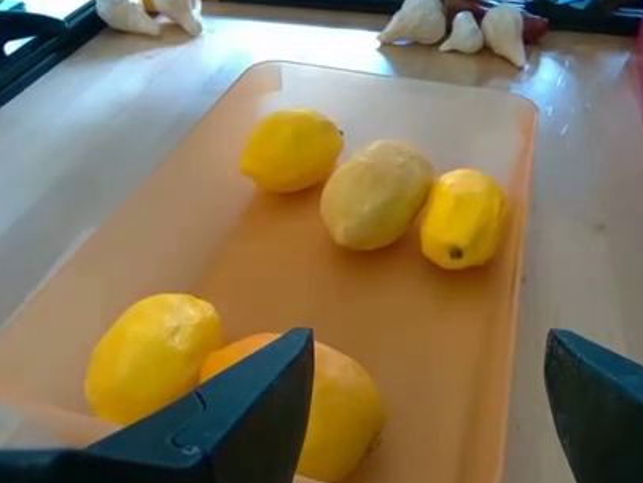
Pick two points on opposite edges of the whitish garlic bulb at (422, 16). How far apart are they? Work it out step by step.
Physical size ~ 5.1 cm
Edges: (393, 15), (445, 17)
Size in pixels = sqrt((445 - 393)**2 + (17 - 15)**2) = 52 px
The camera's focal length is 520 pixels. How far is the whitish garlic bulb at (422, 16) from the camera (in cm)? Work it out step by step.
Depth = focal length * physical size / size in pixels = 520 * 5.1 / 52 = 51.0 cm
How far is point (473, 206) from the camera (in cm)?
27.5
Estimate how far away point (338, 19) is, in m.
0.545
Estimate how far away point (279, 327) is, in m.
0.271
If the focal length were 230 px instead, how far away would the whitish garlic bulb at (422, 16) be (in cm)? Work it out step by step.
Depth = focal length * physical size / size in pixels = 230 * 5.1 / 52 = 22.6 cm
